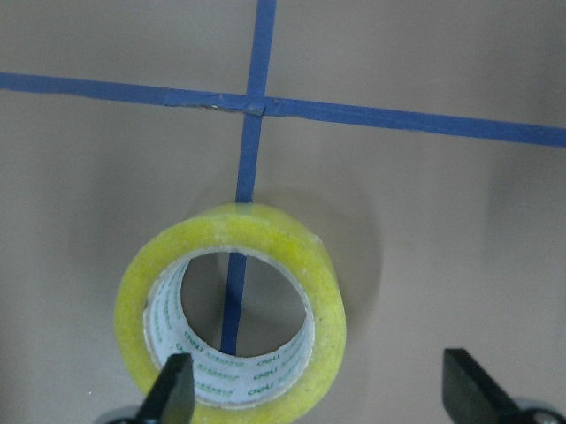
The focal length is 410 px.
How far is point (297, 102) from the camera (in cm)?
22.9
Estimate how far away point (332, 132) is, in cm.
23.0
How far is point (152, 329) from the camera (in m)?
0.206
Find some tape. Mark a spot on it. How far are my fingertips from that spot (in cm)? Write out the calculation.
Where the fingertips would meet: at (315, 361), depth ≈ 16.0 cm
Tape: at (270, 388), depth ≈ 20.9 cm
Forward = object depth − fingertip depth = 20.9 − 16.0 = 4.9 cm
Right of the fingertips ≈ -1.9 cm
Down from the fingertips ≈ 3.2 cm
Distance = √(forward² + right² + down²) = √(4.9² + (-1.9)² + 3.2²) = 6.2 cm
